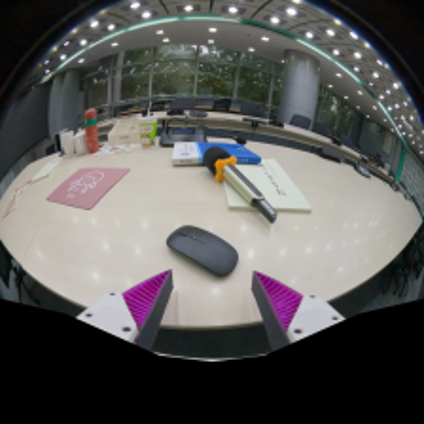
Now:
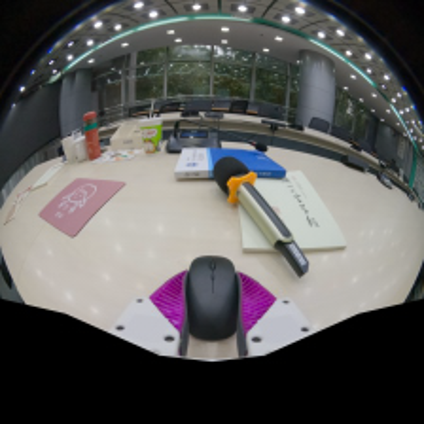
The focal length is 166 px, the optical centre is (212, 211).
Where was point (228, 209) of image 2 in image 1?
[215, 184]
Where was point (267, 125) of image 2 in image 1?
[249, 123]
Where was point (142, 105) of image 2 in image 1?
[127, 104]
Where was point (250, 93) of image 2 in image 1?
[233, 91]
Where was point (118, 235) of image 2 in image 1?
[132, 204]
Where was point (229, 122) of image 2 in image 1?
[213, 120]
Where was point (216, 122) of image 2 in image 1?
[200, 120]
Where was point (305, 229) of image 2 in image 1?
[275, 197]
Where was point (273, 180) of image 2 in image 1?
[250, 165]
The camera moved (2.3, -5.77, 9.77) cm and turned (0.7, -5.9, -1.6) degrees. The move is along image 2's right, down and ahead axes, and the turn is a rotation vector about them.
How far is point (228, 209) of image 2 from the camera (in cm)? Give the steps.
Same point in image 1: (215, 184)
Lens distortion: small
Without the rotation = (215, 184) rotated by (-0.7, 5.9, 1.6) degrees = (233, 186)
Parallax in y = 186 - 209 = -23 px
Pixels from centre = 186 - 211 = -25 px
Depth = (focal length * move down - pixels from centre * move ahead) / parallax = (166 * (-5.77) - (-25) * 9.77) / (-23) = (-957.82 - (-244.25)) / (-23) = -713.57 / (-23) = 31.0 cm
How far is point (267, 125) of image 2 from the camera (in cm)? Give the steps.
Same point in image 1: (249, 123)
Lens distortion: too large to triangulate
Estimated depth ≈ 149.3 cm
